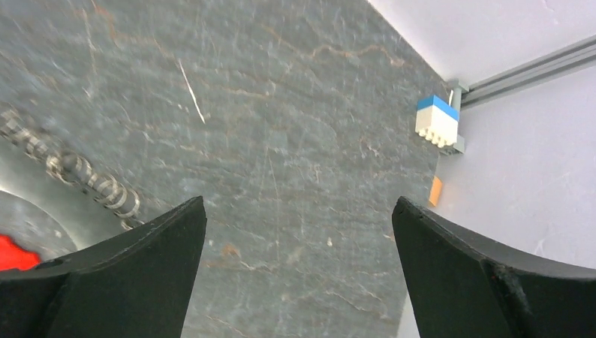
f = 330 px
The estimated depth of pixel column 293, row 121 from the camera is 0.40 m.
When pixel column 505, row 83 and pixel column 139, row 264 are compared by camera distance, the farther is pixel column 505, row 83.
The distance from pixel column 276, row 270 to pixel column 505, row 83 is 0.49 m.
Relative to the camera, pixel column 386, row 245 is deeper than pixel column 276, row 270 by 0.09 m.
